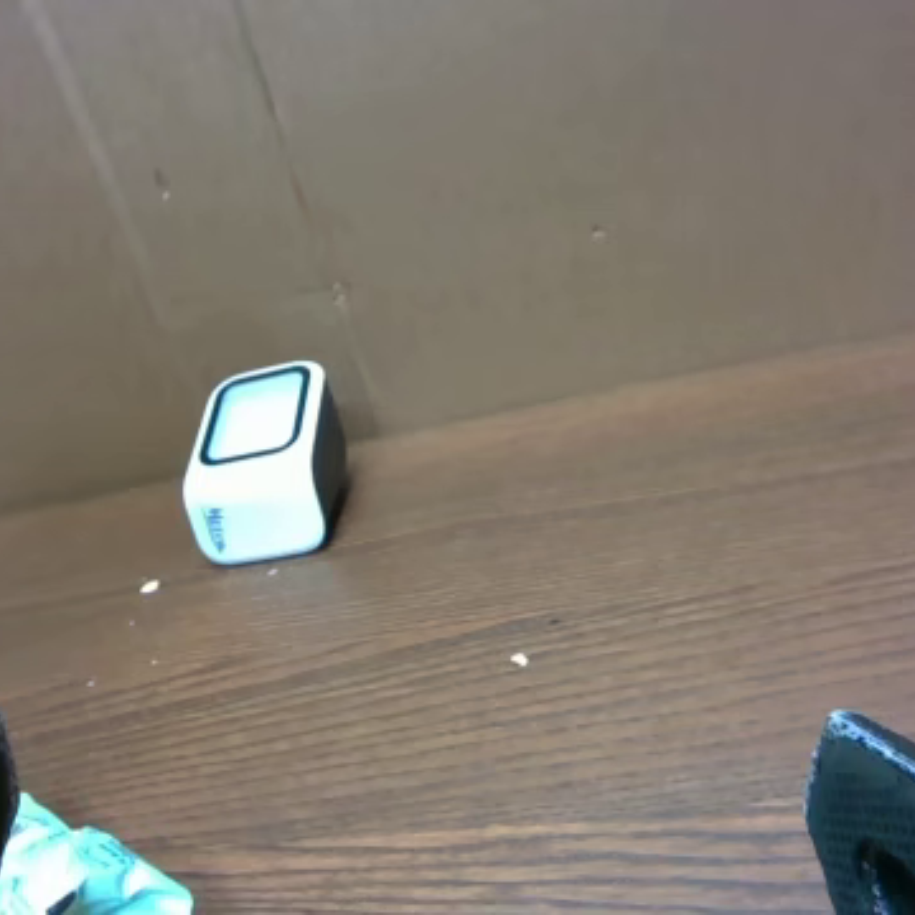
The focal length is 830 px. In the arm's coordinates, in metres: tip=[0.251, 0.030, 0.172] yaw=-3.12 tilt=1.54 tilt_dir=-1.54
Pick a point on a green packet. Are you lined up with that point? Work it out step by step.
Green packet: at (72, 873)
Spot straight below the gripper: below the picture
Gap right in the picture ≈ -0.160 m
Gap up in the picture ≈ 0.114 m
Picture right, in the arm's axes = (cos(yaw), sin(yaw)) = (cos(-3.12), sin(-3.12)) = (-1.000, -0.022)
Picture up, in the arm's axes = (-sin(yaw), cos(yaw)) = (0.022, -1.000)
Move = gap right × picture right + gap up × picture up = -0.160 × (-1.000, -0.022) + 0.114 × (0.022, -1.000) = (0.163, -0.110) m
Goal = tip + move = (0.251, 0.030) + (0.163, -0.110) = (0.414, -0.080) m
Distance to move = √(0.163² + (-0.110)²) = 0.197 m
Lined up (within 0.02 m)? 0.197 ≥ 0.02, so no
